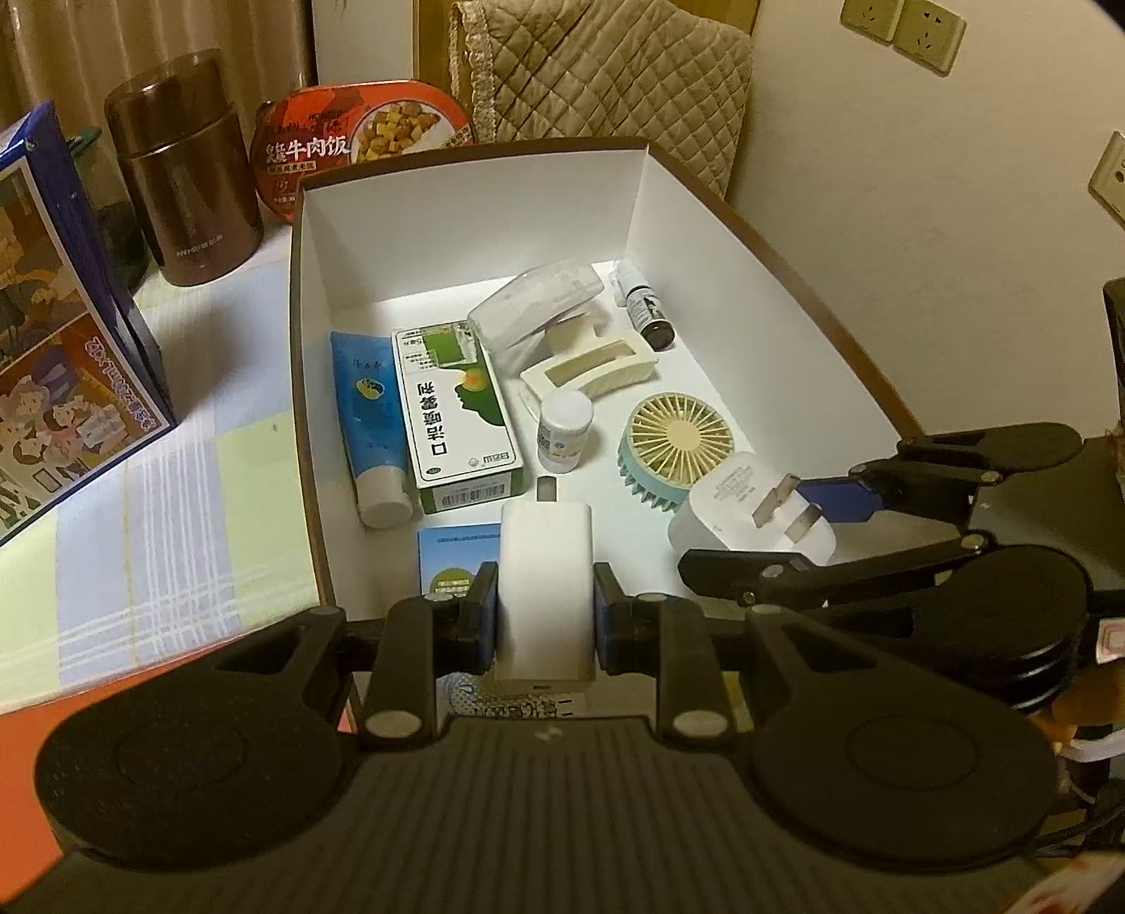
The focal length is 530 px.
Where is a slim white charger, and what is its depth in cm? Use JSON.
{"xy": [545, 591], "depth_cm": 12.8}
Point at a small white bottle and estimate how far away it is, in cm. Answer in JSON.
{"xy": [563, 429], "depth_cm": 26.3}
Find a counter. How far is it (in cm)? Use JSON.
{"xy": [176, 493], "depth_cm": 26.8}
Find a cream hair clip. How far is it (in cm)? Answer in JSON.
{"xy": [591, 366], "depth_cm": 32.5}
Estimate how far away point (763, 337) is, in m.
0.283
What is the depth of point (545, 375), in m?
0.309
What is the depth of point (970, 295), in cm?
48.4
